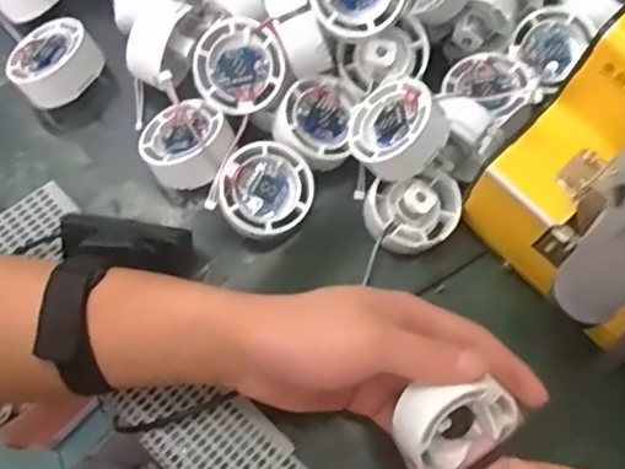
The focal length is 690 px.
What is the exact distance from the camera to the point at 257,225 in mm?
398

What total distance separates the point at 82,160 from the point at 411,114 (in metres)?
0.21

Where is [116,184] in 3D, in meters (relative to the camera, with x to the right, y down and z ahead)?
(-0.125, -0.032, 0.440)

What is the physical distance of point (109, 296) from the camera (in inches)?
13.57

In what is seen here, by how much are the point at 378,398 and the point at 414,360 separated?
2.56 inches

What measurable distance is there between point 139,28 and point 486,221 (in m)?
0.24

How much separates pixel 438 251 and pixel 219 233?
0.446ft

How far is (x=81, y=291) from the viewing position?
0.34 m

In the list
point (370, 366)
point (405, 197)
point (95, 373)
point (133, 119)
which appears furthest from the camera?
point (133, 119)

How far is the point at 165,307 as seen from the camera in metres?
0.34

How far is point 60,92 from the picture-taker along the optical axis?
0.43 metres

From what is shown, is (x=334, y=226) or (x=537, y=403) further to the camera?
(x=334, y=226)

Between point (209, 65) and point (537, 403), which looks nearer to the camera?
point (537, 403)

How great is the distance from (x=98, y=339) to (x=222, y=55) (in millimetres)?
182

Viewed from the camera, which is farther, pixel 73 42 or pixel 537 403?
pixel 73 42

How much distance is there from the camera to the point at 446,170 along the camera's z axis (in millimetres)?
417

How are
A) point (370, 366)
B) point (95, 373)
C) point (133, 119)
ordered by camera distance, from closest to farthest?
point (370, 366), point (95, 373), point (133, 119)

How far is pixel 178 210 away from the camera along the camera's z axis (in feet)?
1.44

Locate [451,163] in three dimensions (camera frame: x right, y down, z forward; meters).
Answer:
(0.084, -0.043, 0.416)

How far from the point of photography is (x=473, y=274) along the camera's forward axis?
0.42 metres

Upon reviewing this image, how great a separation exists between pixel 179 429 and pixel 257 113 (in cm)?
19.5

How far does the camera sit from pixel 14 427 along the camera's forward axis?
0.88m

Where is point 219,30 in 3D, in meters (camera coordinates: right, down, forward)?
(-0.055, -0.120, 0.405)
